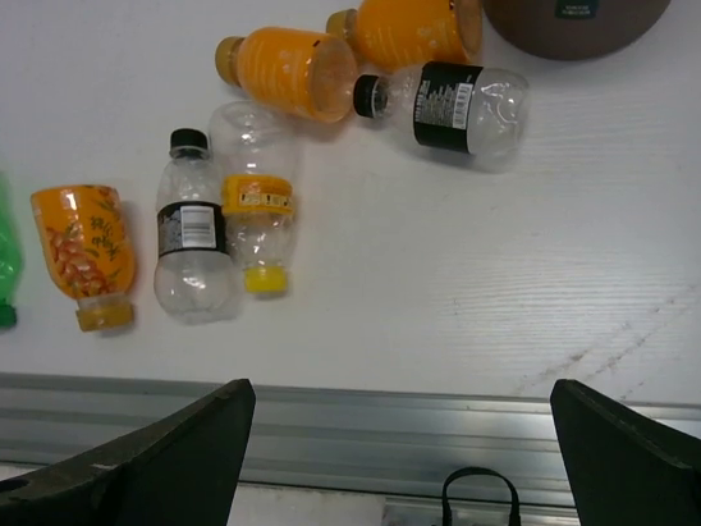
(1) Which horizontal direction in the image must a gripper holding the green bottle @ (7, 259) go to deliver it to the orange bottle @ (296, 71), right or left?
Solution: Right
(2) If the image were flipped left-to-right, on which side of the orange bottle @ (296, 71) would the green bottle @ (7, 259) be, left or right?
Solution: Right
